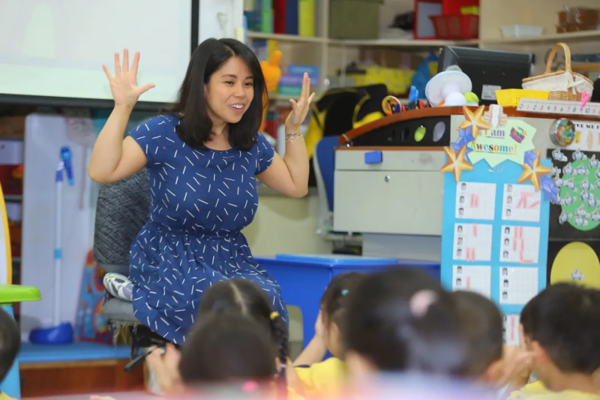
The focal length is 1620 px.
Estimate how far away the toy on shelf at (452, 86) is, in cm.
482.4
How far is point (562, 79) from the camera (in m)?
4.730
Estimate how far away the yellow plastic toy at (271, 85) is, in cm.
599.6
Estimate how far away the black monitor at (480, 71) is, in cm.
514.8
